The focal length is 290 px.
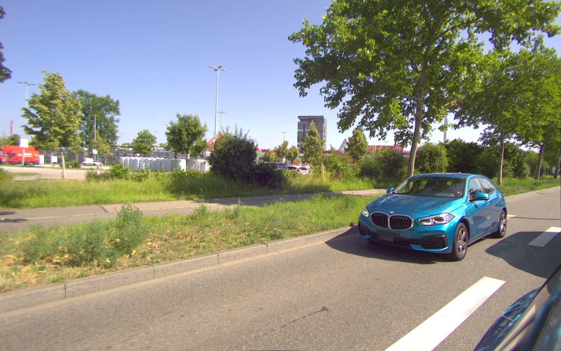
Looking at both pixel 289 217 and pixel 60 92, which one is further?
pixel 60 92

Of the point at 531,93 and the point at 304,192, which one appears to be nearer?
the point at 304,192

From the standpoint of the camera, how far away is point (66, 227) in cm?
637

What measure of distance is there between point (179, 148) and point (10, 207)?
27053mm

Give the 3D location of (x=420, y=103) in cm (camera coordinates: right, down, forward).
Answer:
(727, -336, 1473)

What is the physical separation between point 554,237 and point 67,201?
1403cm

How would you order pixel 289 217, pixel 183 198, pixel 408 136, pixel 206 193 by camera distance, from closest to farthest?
pixel 289 217
pixel 183 198
pixel 206 193
pixel 408 136

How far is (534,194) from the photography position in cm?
1830

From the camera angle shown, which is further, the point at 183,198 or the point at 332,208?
the point at 183,198

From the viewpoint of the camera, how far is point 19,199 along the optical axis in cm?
953

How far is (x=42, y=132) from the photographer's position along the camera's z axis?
16841 millimetres

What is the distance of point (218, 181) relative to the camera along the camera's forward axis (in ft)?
49.5

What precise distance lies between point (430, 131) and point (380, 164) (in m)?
9.65

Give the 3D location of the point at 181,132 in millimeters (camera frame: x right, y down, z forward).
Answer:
(-11339, -4555, 34663)

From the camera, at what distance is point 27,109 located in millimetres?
16681

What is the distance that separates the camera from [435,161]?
95.9ft

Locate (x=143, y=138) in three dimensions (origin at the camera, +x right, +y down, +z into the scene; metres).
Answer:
(-26.62, -6.47, 57.85)

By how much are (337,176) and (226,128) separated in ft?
31.2

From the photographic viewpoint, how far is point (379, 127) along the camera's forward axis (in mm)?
16532

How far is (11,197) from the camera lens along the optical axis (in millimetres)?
9518

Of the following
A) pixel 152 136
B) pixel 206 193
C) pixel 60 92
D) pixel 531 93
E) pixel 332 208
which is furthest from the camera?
pixel 152 136

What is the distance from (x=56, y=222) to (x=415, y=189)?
27.6 ft

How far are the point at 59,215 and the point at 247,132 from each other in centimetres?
1060
